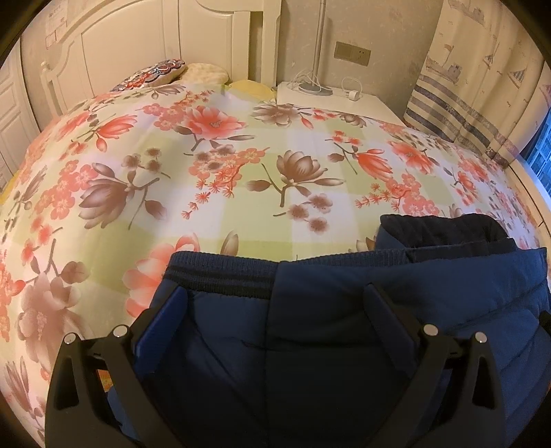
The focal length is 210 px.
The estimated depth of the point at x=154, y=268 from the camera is 14.1 cm.
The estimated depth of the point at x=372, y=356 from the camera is 8.9 cm.
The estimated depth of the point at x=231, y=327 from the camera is 10.0 cm.
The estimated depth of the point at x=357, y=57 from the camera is 71.2 cm.
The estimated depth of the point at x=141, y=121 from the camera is 19.3 cm.
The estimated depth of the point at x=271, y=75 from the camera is 79.0 cm.
